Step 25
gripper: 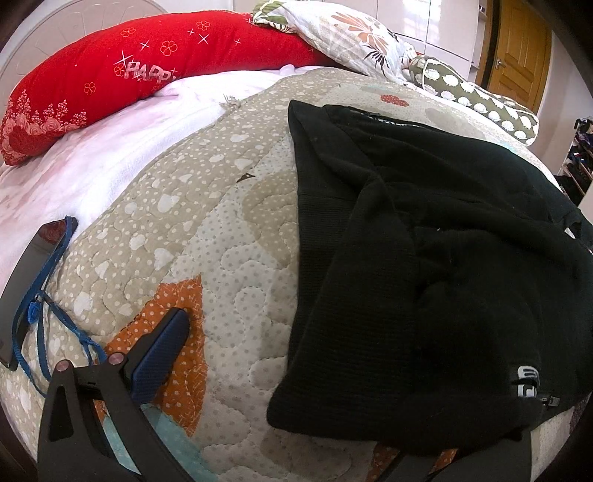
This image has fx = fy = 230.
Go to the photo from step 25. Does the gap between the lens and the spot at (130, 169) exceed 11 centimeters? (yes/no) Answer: Yes
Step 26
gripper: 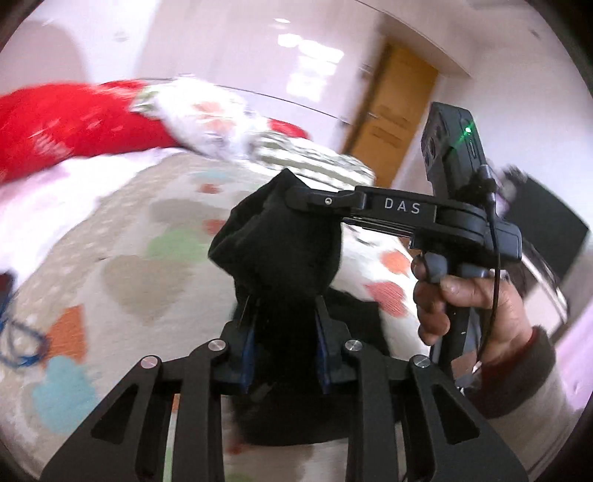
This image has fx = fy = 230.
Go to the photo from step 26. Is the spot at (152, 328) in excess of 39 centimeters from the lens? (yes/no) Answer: No
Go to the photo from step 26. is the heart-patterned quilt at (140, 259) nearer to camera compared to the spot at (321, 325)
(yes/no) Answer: No
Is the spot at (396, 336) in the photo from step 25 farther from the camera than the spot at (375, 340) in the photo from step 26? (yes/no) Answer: No
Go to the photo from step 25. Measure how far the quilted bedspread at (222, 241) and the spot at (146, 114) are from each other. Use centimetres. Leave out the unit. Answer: 36.2
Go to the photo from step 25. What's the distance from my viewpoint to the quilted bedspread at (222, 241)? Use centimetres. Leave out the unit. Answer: 12.4
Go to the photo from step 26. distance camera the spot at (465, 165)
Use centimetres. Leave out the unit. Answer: 9.4
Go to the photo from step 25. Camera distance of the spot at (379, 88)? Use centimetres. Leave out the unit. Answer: 30.6
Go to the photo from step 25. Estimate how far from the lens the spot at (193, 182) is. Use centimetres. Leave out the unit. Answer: 15.6
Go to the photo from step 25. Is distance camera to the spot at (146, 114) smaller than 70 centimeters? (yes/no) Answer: Yes
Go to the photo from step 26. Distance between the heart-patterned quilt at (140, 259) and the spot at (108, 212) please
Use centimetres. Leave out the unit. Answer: 14.1
